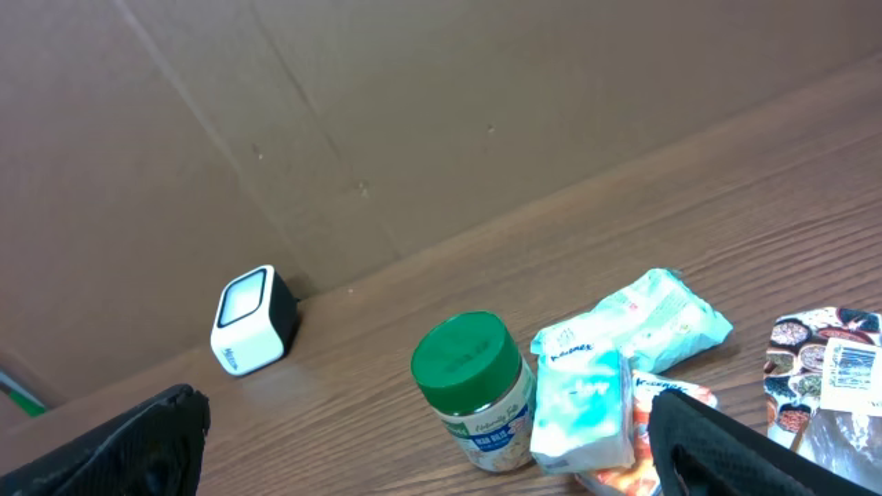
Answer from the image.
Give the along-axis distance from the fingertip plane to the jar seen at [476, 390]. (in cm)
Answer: 12.4 cm
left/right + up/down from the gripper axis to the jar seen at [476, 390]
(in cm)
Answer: right 2.1 cm and down 10.8 cm
